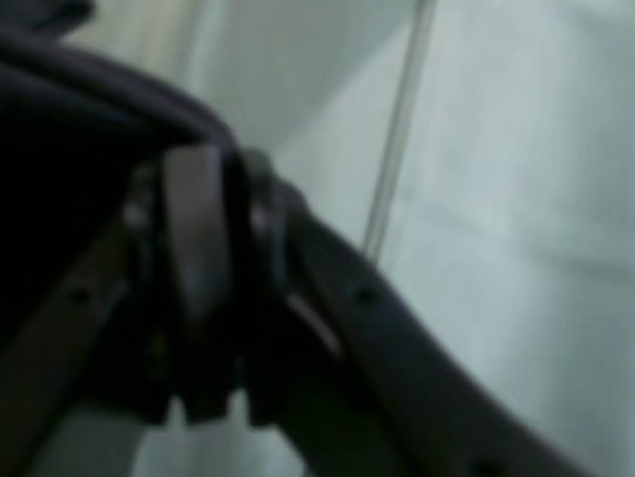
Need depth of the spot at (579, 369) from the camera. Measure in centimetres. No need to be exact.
Looks like 34 centimetres.
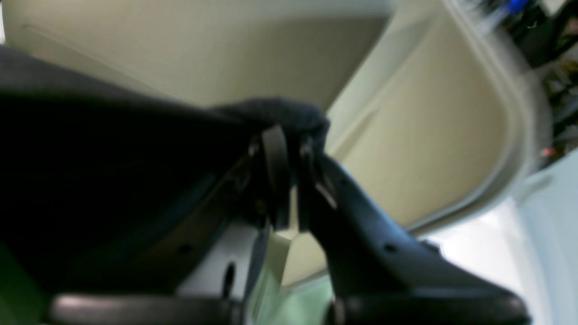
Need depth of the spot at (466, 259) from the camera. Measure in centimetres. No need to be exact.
Looks like 79 centimetres.
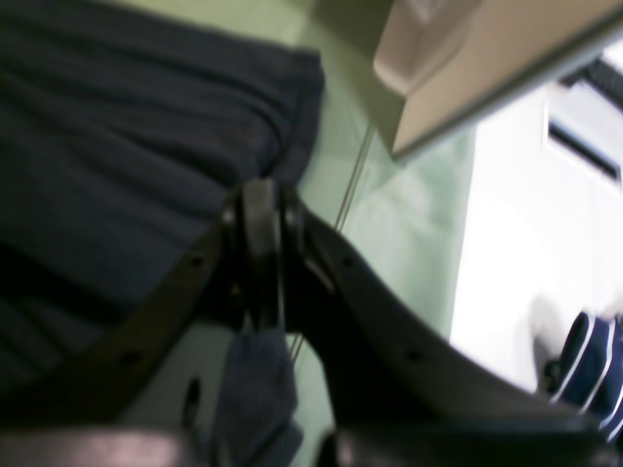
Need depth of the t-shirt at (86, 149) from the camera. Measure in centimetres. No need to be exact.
Looks like 28 centimetres.
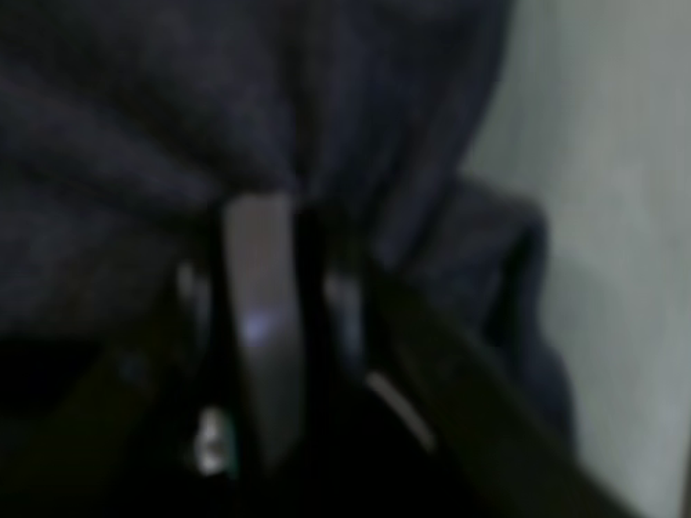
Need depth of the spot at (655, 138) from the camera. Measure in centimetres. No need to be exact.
Looks like 14 centimetres.
